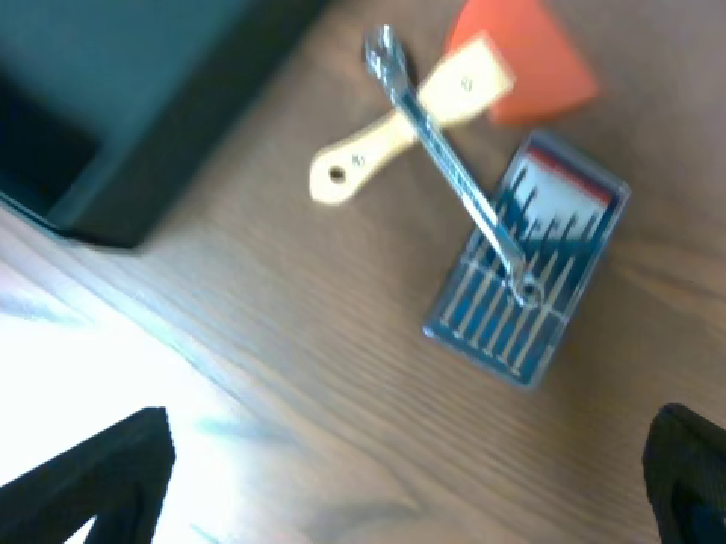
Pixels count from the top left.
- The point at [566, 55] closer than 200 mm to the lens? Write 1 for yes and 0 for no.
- 0
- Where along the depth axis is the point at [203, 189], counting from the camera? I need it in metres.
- Its depth is about 0.260 m.
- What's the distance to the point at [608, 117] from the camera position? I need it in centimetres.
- Depth: 29.7 cm.
